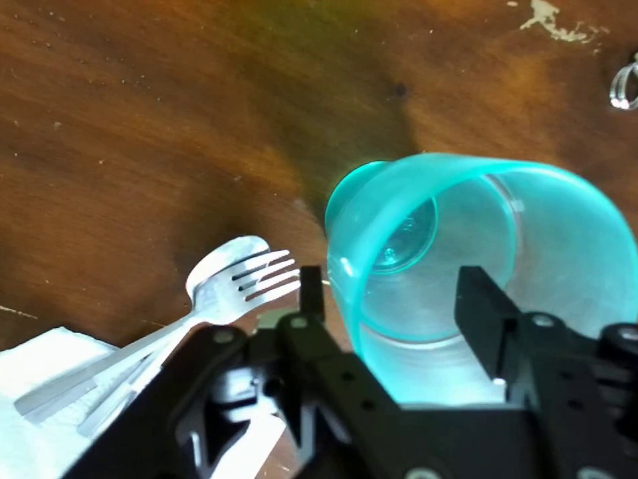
* **direct distance the fork near (237, 287)–the napkin near (8, 422):** 154 mm.
* **pixel (632, 136) z-depth:** 282 mm.
* **depth to pixel (424, 75):** 259 mm.
* **distance from camera to the fork near (237, 287):** 266 mm.
* **the napkin near (8, 422) z-depth:** 272 mm.
* **pixel (428, 84) camera distance:** 260 mm.
* **lens-to-pixel (127, 336) distance:** 272 mm.
